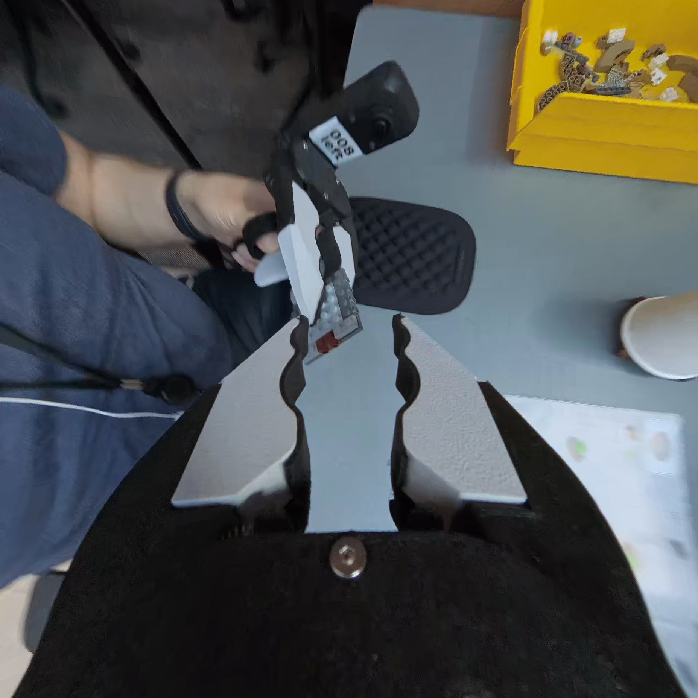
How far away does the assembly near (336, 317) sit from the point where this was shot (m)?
0.183m.
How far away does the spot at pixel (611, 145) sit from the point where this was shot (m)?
0.313m.
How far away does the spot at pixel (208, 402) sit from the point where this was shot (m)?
0.088m.
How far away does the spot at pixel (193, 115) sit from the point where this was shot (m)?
1.233m.
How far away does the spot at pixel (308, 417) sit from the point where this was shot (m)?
0.341m.
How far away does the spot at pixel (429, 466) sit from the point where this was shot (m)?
0.068m.
